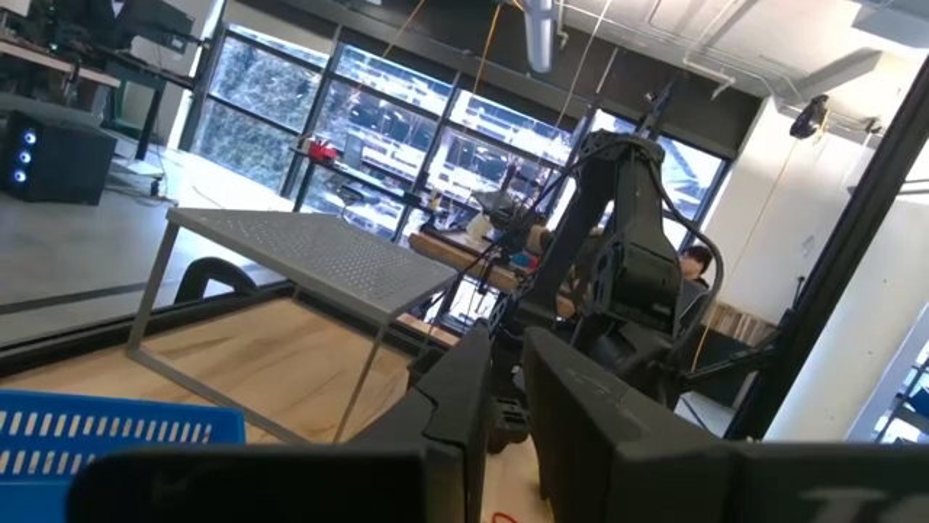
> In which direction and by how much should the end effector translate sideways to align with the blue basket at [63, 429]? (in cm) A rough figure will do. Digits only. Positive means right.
-27
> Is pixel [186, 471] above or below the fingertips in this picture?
below
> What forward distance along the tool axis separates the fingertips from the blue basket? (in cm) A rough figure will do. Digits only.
14
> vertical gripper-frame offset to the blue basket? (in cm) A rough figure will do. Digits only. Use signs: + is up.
-14
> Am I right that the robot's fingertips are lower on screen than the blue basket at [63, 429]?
no
